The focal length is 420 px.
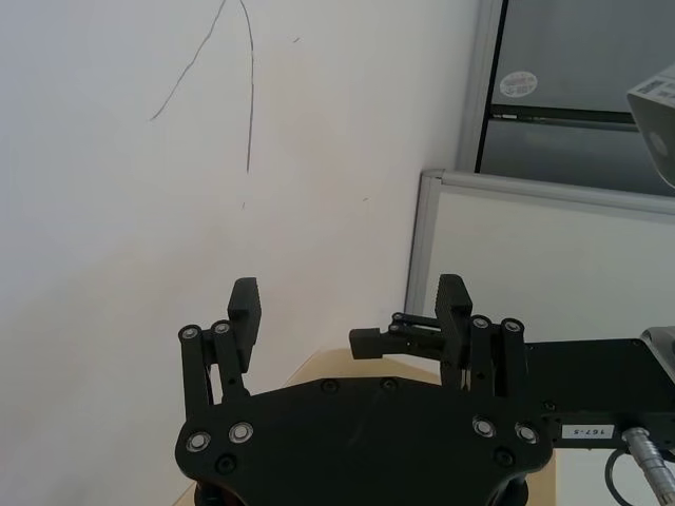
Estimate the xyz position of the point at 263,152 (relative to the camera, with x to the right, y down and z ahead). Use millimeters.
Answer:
(-58, -81, 327)

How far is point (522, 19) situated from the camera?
1.10 m

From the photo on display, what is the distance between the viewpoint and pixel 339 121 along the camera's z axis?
44.3 centimetres

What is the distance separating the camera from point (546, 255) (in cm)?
86.4

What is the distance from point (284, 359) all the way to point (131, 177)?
0.28 m

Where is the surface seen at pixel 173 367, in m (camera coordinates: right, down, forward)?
(-0.114, 0.079, 0.288)

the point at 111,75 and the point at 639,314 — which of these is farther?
the point at 639,314

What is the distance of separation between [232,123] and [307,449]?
0.24 metres

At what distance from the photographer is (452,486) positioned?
0.314 feet

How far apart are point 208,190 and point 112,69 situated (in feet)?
0.34

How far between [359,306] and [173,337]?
374 millimetres

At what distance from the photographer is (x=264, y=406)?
115mm

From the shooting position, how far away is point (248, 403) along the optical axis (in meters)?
0.12

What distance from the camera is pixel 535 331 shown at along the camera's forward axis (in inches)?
35.96

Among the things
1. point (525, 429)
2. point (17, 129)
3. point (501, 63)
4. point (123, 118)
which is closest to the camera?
point (525, 429)

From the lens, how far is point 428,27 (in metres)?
0.68

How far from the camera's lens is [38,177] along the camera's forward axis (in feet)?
0.59

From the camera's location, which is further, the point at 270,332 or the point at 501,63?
the point at 501,63

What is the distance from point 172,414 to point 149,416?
0.078 feet

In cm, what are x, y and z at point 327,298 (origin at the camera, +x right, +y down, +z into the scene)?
(-1.1, 5.5, 51.7)

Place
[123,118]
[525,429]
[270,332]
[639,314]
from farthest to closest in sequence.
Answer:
[639,314] > [270,332] > [123,118] > [525,429]

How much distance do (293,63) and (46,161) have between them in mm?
211

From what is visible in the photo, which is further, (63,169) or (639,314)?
(639,314)
